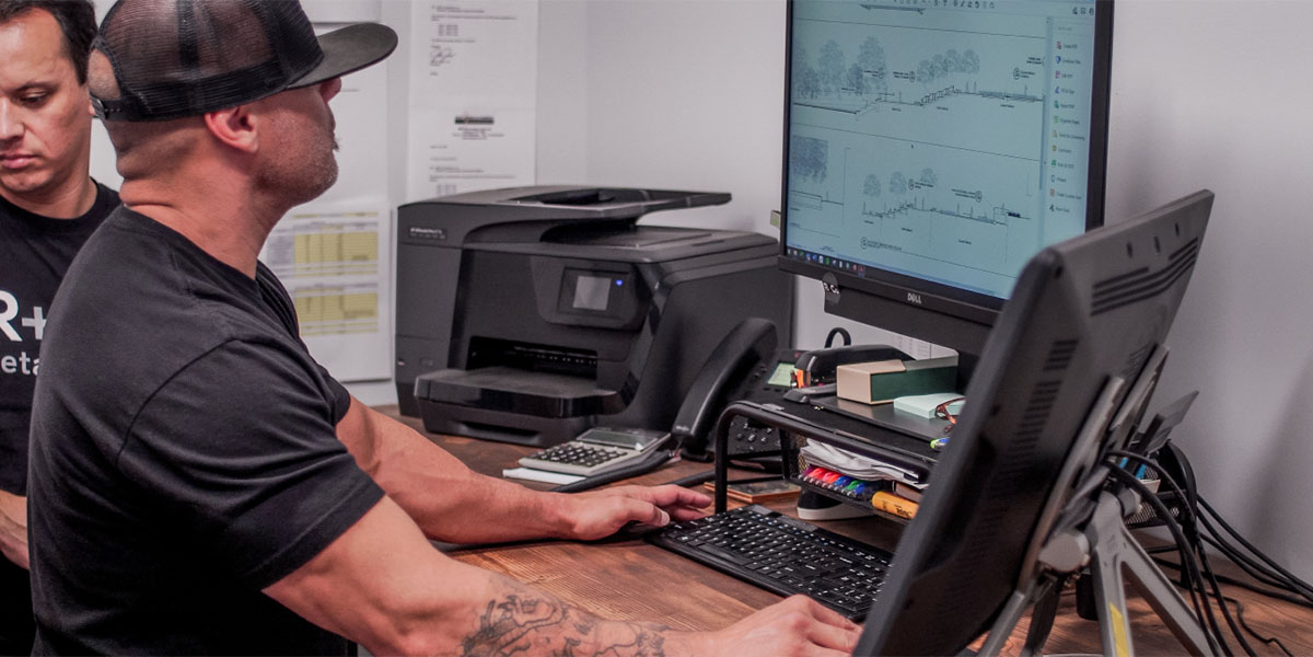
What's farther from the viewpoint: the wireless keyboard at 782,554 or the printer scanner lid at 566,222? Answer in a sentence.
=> Measured from the camera, the farther of the wireless keyboard at 782,554 and the printer scanner lid at 566,222 is the printer scanner lid.
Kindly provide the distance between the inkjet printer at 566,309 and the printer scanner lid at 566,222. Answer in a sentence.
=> Going straight from the inkjet printer at 566,309 to the printer scanner lid at 566,222 covers 0.14 m.
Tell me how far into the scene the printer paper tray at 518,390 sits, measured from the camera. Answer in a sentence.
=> The estimated depth of the printer paper tray at 518,390 from the camera is 2.62 m.
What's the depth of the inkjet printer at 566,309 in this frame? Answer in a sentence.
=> The camera is separated from the inkjet printer at 566,309 by 2.65 m.
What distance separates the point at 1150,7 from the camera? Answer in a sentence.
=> The z-distance from the camera to the point at 1150,7 is 2.24 m.
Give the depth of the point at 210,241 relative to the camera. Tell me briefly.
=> The point at 210,241 sits 2.02 m from the camera.
